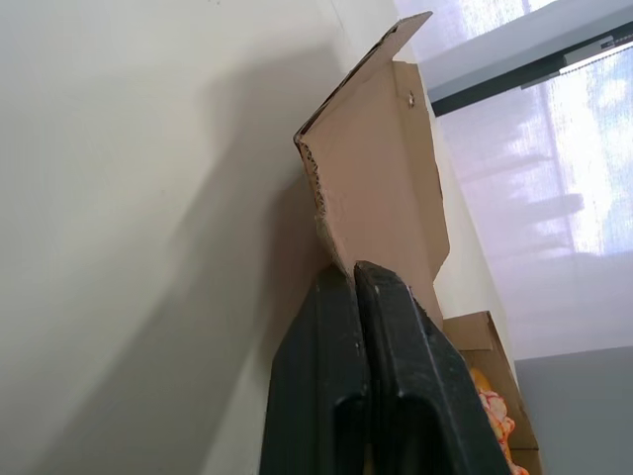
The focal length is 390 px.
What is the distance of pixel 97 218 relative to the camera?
7.9cm

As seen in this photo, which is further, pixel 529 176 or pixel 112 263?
pixel 529 176

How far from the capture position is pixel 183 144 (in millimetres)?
104

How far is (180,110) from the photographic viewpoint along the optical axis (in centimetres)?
10.7

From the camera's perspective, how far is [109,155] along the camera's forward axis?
85 mm

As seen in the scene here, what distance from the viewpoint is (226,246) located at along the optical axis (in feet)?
0.35

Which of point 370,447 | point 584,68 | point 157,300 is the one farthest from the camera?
point 584,68

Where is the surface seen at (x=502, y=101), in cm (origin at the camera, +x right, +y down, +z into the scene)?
(38.9, -28.4, 80.8)

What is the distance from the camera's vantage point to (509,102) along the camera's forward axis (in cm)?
80.7

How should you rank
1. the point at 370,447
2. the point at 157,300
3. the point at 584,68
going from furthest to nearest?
the point at 584,68 → the point at 157,300 → the point at 370,447

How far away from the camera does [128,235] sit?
0.08m

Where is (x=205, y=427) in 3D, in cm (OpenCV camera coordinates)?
(-2.5, 4.2, 8.6)

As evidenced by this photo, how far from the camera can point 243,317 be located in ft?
0.34

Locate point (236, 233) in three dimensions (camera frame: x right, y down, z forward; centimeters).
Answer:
(-2.3, -0.1, 11.1)

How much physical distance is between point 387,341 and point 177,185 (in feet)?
0.21

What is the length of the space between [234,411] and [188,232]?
0.148 ft

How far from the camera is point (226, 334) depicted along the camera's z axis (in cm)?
9.8

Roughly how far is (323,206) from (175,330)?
4.5cm

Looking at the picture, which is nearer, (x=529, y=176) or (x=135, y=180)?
(x=135, y=180)

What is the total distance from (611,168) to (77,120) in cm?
102.9

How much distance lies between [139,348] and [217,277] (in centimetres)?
2.7

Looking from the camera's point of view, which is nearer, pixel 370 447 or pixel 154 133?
pixel 370 447
